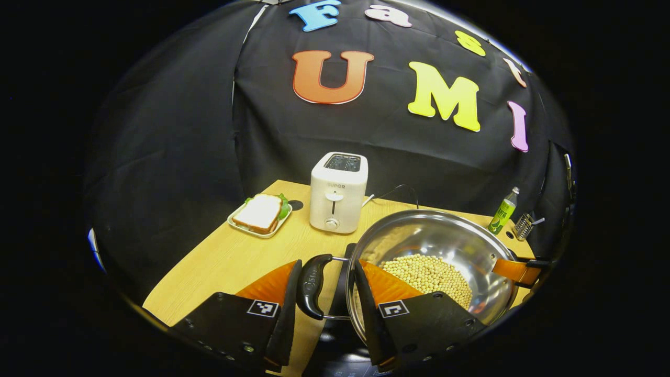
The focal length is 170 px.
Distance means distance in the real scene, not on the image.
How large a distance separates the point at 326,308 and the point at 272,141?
619 millimetres

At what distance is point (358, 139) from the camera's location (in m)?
0.58

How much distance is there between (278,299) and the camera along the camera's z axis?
2.88 inches

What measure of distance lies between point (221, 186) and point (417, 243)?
65.8 centimetres

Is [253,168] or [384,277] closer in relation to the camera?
[384,277]

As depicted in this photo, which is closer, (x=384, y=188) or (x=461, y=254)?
(x=461, y=254)

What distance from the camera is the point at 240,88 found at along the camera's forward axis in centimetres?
45.5

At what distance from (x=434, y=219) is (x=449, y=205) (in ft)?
1.75

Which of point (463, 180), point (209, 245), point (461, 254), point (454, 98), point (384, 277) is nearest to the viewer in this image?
point (384, 277)

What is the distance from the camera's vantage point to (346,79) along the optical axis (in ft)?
1.54

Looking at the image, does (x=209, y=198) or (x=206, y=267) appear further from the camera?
(x=209, y=198)

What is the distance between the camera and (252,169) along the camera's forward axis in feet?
2.07

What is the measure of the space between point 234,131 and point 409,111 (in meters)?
0.66

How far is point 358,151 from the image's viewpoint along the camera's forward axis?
60.0cm

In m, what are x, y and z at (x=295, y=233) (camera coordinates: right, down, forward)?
(-0.089, 0.108, 0.365)

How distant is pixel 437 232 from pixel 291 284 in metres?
0.23

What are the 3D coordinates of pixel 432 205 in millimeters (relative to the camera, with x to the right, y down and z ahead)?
(434, 70, 645)

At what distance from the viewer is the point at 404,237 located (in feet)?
0.73

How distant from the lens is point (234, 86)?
1.444ft

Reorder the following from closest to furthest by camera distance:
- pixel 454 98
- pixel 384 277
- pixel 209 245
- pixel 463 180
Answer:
pixel 384 277 → pixel 209 245 → pixel 454 98 → pixel 463 180

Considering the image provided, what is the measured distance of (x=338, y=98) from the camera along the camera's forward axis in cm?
50.9

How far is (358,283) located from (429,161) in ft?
2.05

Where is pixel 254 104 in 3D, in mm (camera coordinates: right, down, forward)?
(-304, -376, 502)
